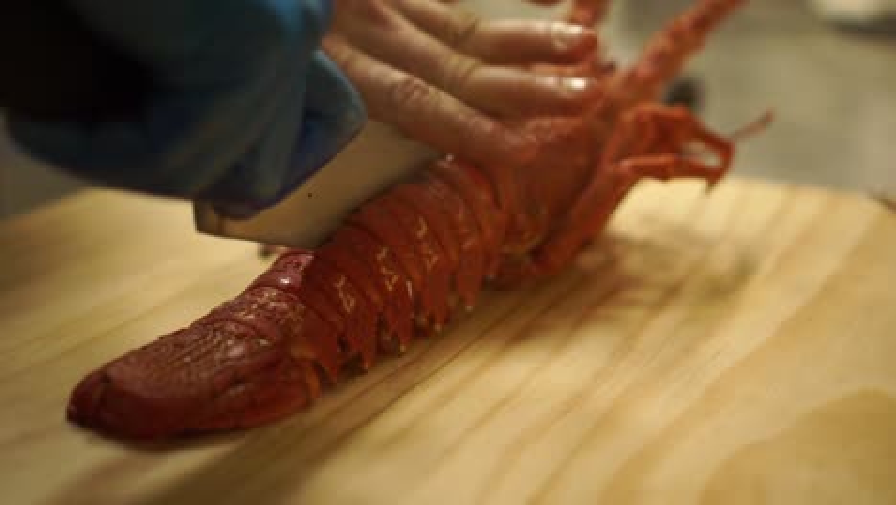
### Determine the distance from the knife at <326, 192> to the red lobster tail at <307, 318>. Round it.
5 cm

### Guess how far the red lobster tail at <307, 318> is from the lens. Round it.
52 cm

